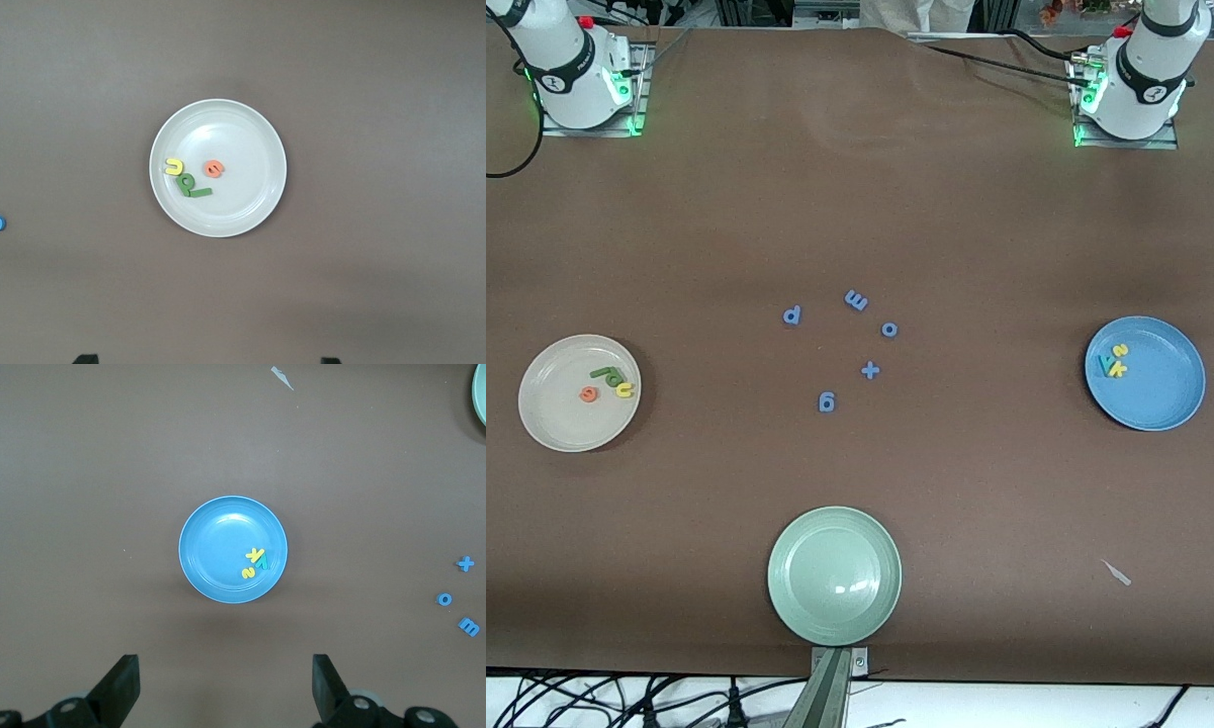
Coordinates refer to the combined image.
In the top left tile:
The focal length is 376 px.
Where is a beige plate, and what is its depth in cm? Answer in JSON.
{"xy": [246, 131], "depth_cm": 54.7}
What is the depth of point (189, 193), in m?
0.567
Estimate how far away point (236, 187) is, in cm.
56.6
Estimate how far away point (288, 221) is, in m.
0.580
